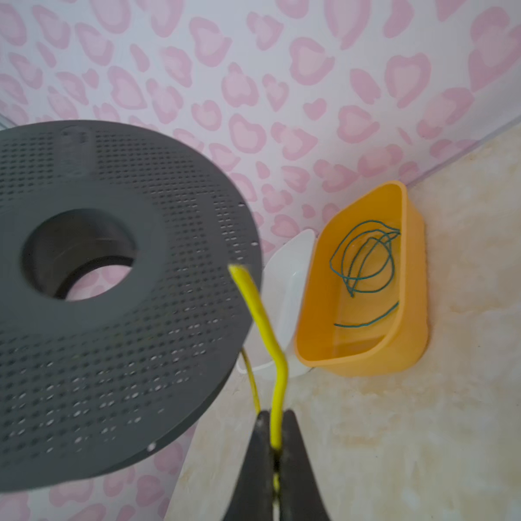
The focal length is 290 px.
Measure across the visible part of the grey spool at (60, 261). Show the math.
Physical span ≈ 18.2 cm
Endpoints: (60, 122), (60, 481)
Apparent span = 481 - 122 = 359 px
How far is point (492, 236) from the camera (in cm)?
31.3
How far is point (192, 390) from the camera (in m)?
0.126
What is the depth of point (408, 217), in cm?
34.1
